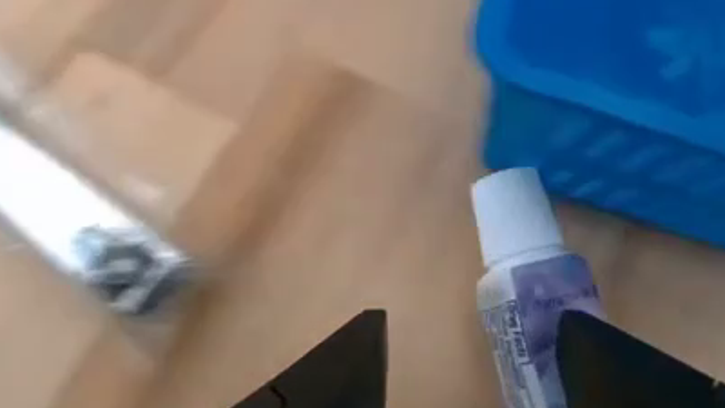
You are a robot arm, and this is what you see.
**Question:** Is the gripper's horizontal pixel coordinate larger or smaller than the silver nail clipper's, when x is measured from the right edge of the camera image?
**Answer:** smaller

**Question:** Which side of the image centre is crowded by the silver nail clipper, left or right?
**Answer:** left

